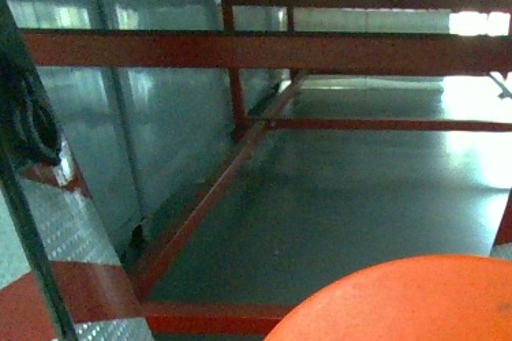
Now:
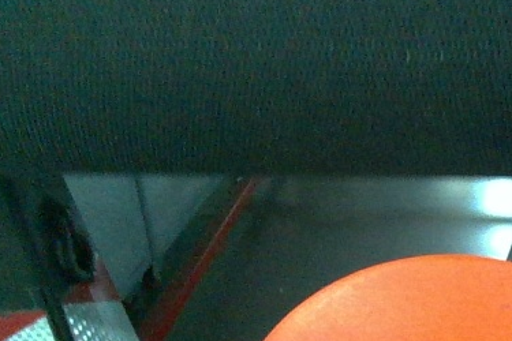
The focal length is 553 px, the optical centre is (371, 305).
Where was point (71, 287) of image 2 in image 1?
[31, 162]
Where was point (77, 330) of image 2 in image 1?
[38, 212]
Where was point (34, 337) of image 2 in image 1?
out of view
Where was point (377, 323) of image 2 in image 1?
moved
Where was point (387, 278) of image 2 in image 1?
moved
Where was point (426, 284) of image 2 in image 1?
moved
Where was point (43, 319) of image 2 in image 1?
out of view
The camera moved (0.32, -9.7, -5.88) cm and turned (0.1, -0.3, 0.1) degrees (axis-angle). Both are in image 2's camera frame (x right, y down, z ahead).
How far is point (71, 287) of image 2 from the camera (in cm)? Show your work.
In image 1: (31, 162)
Lens distortion: small
Corrected for the turn = (31, 162) rotated by (-0.1, 0.3, -0.1) degrees = (35, 164)
Parallax in y = 164 − 287 = -123 px
Pixels from centre = 164 − 305 = -141 px
Depth = (focal length × move down − pixels from centre × move ahead) / parallax = (553 × (-9.7) − (-141) × (-5.88)) / (-123) = (-5364.1 − 829.08) / (-123) = -6193.18 / (-123) = 50.4 cm
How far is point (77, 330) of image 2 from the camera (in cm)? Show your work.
In image 1: (38, 212)
Lens distortion: small
Corrected for the turn = (38, 212) rotated by (-0.1, 0.3, -0.1) degrees = (42, 214)
Parallax in y = 214 − 330 = -116 px
Pixels from centre = 214 − 305 = -91 px
Depth = (focal length × move down − pixels from centre × move ahead) / parallax = (553 × (-9.7) − (-91) × (-5.88)) / (-116) = (-5364.1 − 535.08) / (-116) = -5899.18 / (-116) = 50.9 cm
